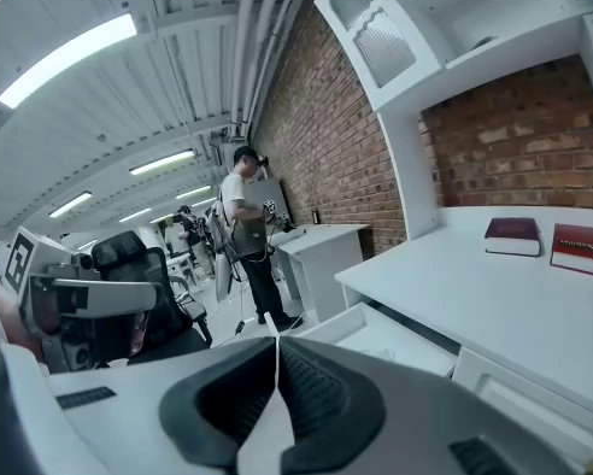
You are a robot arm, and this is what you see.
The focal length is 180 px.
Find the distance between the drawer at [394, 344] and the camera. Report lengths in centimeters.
46.0

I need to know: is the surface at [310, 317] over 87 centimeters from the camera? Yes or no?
yes

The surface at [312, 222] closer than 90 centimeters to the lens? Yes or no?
no

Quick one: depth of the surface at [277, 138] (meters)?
2.209

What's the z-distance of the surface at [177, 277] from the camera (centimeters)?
189.9

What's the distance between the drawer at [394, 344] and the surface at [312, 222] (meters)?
1.771

